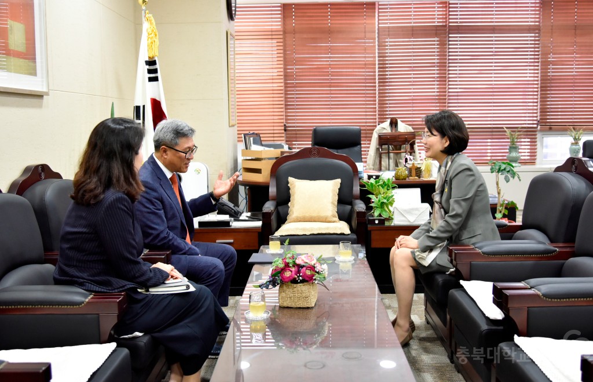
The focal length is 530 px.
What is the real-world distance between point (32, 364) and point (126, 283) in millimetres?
696

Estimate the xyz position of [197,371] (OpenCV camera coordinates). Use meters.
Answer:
(-0.45, 0.81, 2.38)

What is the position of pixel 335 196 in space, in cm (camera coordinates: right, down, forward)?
(31, 4, 423)

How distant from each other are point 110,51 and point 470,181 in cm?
298

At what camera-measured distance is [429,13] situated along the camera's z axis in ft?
25.5

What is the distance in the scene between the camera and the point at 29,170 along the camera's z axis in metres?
2.77

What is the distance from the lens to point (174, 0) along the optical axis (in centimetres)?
517

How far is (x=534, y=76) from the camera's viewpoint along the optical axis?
7.84m

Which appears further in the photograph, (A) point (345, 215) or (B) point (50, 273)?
(A) point (345, 215)

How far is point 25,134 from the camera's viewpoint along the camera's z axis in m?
2.89

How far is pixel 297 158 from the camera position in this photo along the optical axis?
4.50 m

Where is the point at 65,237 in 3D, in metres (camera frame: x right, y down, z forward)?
(-0.92, 0.19, 2.12)

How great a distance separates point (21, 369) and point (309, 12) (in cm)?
707

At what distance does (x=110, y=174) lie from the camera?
85.0 inches

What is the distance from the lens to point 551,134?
315 inches

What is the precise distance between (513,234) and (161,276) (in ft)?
7.29

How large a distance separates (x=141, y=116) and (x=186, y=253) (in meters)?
1.70

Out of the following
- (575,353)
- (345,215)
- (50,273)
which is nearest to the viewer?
(575,353)

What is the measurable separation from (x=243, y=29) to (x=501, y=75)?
3.87 m

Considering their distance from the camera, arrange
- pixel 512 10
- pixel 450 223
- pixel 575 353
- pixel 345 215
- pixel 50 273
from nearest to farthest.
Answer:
pixel 575 353, pixel 50 273, pixel 450 223, pixel 345 215, pixel 512 10

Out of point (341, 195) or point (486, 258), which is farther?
point (341, 195)

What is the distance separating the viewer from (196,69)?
5250 millimetres

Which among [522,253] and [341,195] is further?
[341,195]
